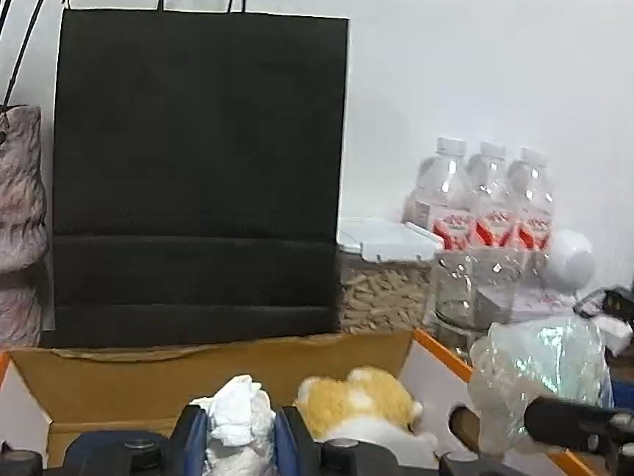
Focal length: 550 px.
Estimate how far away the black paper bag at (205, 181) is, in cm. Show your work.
Real size ≈ 25.4 cm
Opposite edges: (53, 176), (339, 186)
Apparent size = √((339 − 53)² + (186 − 176)²) = 286 px
Depth = focal length × real size ÷ apparent size = 550 × 25.4 ÷ 286 = 48.8 cm
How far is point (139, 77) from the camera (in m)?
0.445
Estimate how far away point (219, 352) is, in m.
0.413
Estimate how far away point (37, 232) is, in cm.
49.2
